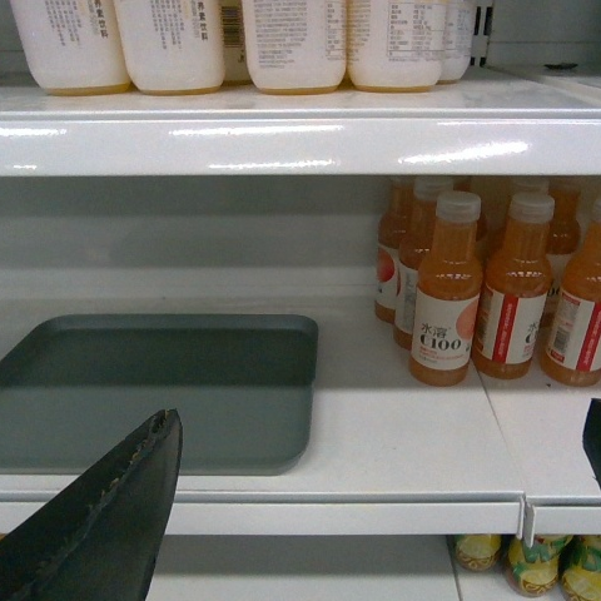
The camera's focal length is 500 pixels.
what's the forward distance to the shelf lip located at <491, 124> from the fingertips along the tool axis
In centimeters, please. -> The gripper's remaining advance to be level with the shelf lip located at <491, 124> is 20.8 cm.
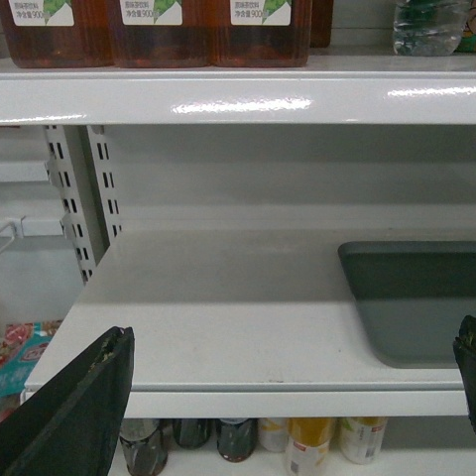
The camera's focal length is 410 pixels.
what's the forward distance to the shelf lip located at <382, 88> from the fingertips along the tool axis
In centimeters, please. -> The gripper's remaining advance to be level with the shelf lip located at <382, 88> is 19.8 cm.
